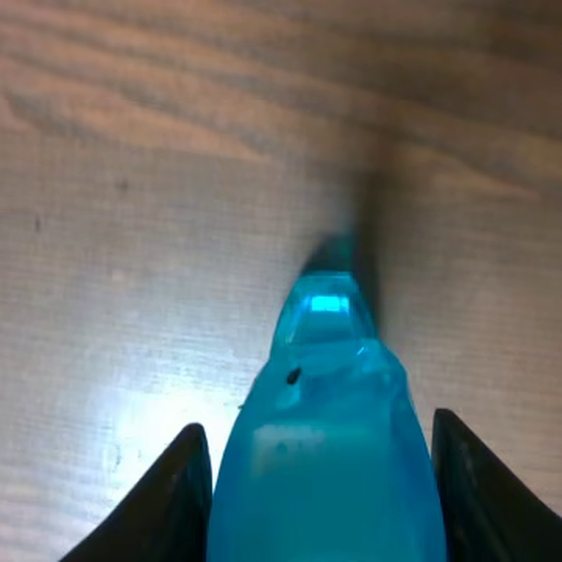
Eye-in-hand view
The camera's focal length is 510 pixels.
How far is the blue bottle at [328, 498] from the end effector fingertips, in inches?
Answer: 1.0 in
